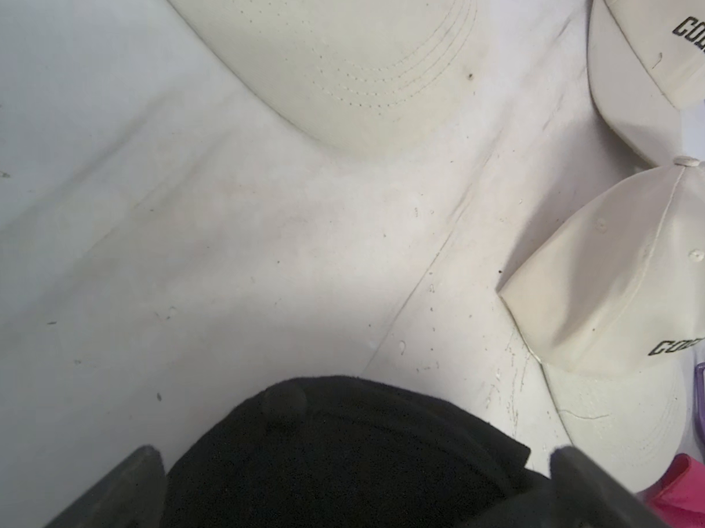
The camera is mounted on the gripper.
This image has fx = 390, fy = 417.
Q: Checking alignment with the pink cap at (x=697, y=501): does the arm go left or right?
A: right
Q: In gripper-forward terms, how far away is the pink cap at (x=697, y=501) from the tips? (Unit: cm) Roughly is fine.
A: approximately 11 centimetres
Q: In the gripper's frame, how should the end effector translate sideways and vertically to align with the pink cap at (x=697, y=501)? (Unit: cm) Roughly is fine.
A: right by 24 centimetres, down by 19 centimetres
